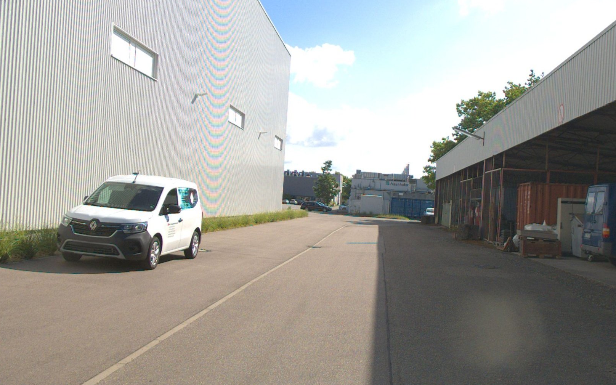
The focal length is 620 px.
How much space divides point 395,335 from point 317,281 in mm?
4855

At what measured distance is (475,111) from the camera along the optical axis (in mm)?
62968

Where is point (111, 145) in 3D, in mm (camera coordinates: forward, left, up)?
(21184, 6663, 1536)

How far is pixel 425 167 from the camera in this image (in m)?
67.4

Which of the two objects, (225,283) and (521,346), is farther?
(225,283)

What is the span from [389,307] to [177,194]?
20.9 ft

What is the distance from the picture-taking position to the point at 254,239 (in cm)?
2401

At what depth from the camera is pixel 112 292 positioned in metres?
9.54

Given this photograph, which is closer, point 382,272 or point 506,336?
point 506,336

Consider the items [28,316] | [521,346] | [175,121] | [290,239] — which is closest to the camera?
[521,346]

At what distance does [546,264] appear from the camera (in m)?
17.8

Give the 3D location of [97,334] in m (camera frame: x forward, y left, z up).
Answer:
(6.84, 2.31, -1.49)

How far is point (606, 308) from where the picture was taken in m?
9.79

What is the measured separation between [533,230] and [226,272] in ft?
40.6

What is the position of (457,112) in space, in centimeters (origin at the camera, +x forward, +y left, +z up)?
(6672, -1629, 836)

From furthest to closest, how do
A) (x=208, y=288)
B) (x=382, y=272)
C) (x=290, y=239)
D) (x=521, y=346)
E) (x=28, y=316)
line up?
(x=290, y=239) > (x=382, y=272) > (x=208, y=288) > (x=28, y=316) > (x=521, y=346)

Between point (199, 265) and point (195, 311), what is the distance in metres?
5.24

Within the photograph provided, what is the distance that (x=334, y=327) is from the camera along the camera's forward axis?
766 cm

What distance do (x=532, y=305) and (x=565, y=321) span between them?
145 centimetres

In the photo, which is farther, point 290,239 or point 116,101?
point 290,239

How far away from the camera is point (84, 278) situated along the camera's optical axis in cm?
1070

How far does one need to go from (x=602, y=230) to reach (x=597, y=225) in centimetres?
36

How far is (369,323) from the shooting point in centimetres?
802
